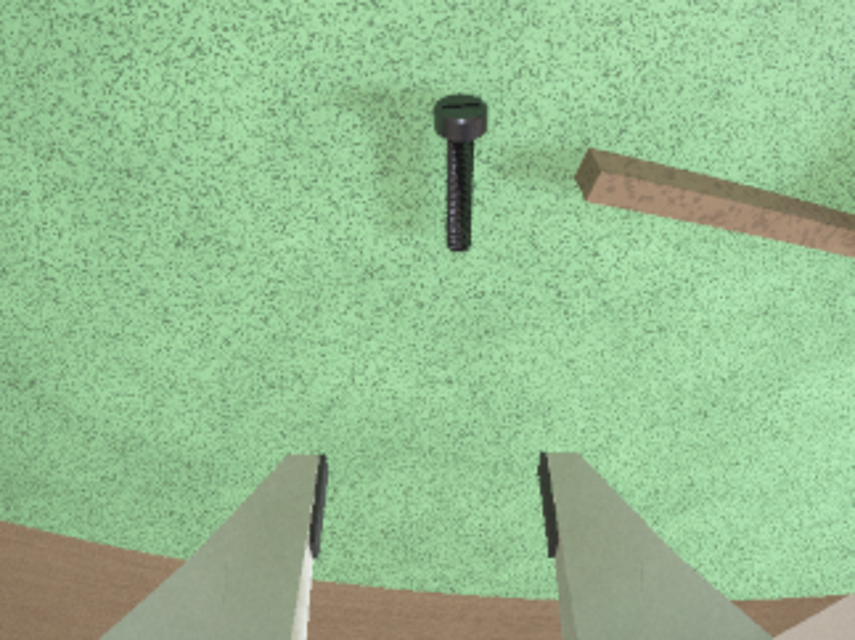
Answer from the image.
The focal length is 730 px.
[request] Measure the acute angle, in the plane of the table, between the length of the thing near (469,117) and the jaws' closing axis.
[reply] 90°
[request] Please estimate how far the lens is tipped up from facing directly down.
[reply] 48°
